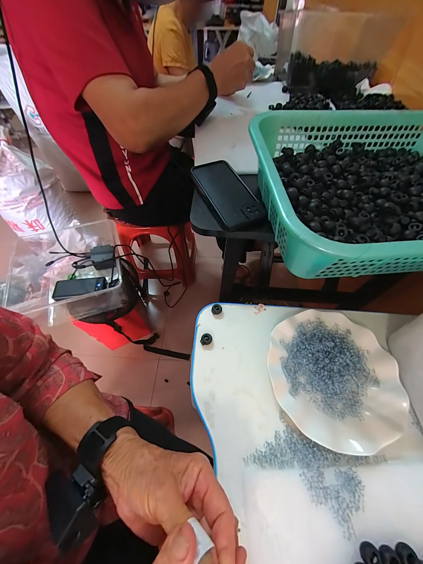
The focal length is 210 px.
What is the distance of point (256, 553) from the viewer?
0.225 metres

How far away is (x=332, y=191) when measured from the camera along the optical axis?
33.2cm

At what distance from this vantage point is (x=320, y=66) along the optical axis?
2.080 ft

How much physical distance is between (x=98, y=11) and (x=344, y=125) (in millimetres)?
437

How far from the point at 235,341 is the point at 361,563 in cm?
25.6

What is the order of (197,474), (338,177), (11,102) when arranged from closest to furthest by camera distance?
(197,474) < (338,177) < (11,102)

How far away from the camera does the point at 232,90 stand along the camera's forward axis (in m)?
0.585

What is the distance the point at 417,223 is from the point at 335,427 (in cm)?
29.5

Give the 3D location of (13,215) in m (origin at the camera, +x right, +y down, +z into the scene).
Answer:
(-0.987, -0.330, 1.043)

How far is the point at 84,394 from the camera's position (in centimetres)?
27.4

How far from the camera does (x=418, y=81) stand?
1.861 ft

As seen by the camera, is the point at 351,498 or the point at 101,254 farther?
the point at 101,254

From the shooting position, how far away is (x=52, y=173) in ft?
3.557

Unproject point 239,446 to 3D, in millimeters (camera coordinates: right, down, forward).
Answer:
(36, 212, 270)

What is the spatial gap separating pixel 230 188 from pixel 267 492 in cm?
44.0

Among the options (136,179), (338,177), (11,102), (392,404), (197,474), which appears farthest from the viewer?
(11,102)

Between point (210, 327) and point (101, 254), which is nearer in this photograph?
point (210, 327)

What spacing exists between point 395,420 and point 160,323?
914 mm

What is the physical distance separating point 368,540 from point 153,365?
83.5 centimetres

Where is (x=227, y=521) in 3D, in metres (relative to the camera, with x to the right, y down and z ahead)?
(0.013, 0.208, 0.182)

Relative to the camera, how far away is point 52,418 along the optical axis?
0.254 metres

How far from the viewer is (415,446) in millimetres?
277

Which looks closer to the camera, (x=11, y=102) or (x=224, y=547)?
(x=224, y=547)
